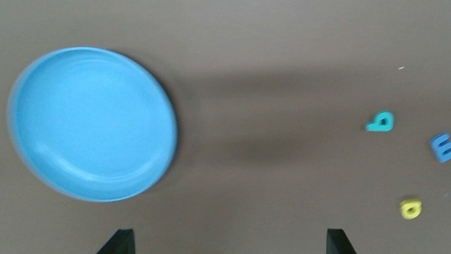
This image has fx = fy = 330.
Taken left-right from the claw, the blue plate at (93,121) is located 19.2 cm left.
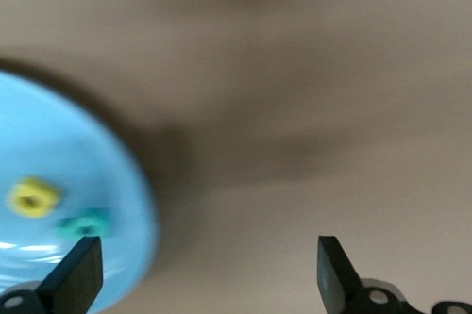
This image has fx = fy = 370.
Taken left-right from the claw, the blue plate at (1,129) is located 12.7 cm left.
